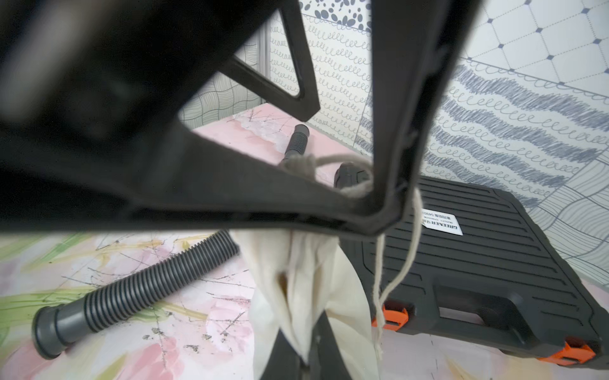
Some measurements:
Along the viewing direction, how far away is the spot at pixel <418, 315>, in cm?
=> roughly 26 centimeters
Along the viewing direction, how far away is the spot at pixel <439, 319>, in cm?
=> roughly 27 centimeters
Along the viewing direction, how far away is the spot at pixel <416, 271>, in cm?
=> roughly 29 centimeters
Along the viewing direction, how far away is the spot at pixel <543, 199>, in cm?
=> roughly 42 centimeters
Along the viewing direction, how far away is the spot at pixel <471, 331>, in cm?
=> roughly 27 centimeters
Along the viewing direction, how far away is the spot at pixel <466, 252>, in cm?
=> roughly 32 centimeters
